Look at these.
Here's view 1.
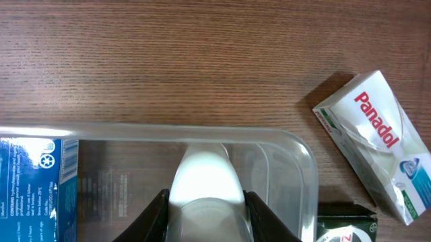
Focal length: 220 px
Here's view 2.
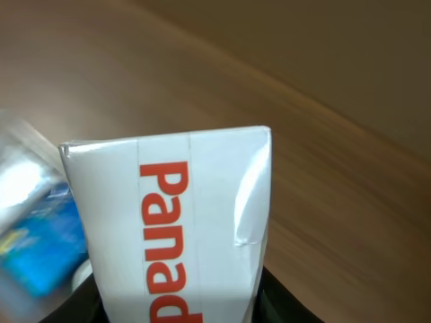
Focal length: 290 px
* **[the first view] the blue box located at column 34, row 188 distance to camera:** 135 mm
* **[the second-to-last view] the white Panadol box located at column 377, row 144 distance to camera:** 165 mm
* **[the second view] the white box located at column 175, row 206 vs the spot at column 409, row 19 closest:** The white box located at column 175, row 206
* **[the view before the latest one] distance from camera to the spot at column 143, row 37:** 170 mm
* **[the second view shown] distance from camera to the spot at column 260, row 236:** 67 mm
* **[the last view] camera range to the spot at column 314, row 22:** 415 mm
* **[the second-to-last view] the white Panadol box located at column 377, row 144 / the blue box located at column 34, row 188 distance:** 240 mm
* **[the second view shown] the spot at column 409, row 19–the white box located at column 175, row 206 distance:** 413 mm
